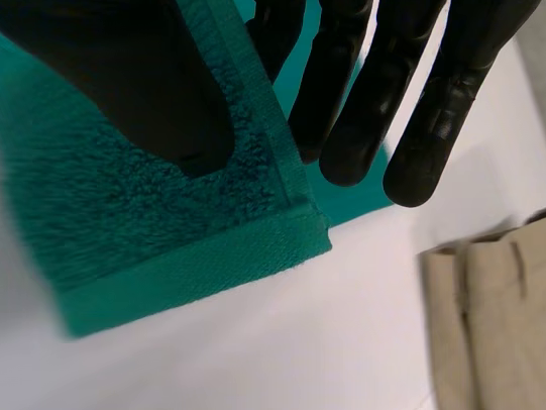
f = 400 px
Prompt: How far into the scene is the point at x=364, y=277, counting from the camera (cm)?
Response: Somewhere near 30.2 cm.

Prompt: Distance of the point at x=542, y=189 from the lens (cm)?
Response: Maybe 54.7 cm.

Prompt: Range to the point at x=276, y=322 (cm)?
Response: It's about 25.2 cm away.

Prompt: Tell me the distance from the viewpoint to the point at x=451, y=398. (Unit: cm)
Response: Approximately 31.8 cm.

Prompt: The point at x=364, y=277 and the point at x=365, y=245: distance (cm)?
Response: About 2.4 cm, straight-line.

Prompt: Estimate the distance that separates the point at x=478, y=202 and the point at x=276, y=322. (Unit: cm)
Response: ~29.2 cm

